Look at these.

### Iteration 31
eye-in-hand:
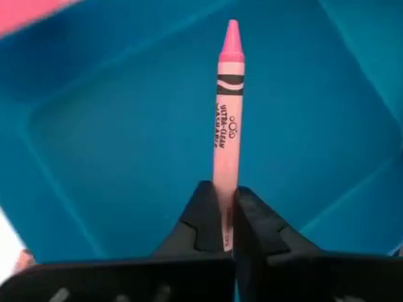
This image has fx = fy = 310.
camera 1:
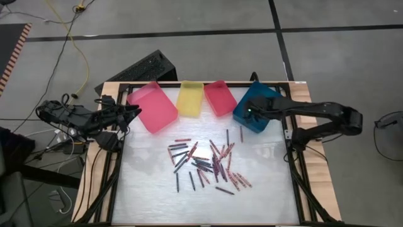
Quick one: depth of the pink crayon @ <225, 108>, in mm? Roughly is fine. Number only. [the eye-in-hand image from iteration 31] 94
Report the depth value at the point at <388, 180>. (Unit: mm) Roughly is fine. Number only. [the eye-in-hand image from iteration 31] 213

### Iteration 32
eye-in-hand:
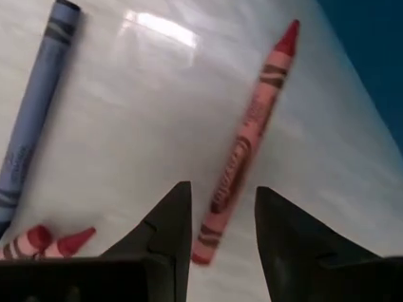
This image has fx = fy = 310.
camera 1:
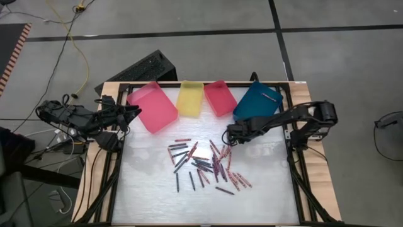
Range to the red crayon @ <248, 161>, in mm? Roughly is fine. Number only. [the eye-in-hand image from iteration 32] 107
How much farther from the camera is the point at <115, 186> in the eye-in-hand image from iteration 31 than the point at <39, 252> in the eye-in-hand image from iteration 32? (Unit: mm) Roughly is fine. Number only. 80
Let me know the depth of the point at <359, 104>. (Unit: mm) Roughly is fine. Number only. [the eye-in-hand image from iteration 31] 221
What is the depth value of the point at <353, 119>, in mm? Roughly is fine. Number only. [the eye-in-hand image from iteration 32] 111
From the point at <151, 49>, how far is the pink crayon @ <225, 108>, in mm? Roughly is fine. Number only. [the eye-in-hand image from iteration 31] 131
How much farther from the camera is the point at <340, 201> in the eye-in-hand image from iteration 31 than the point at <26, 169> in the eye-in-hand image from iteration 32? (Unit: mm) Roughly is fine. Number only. 98
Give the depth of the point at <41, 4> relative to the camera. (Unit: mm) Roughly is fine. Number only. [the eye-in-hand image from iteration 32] 111
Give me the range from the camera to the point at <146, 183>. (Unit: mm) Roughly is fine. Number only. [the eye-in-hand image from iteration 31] 192
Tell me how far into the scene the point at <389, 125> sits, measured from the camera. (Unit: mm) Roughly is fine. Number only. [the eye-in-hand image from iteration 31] 221
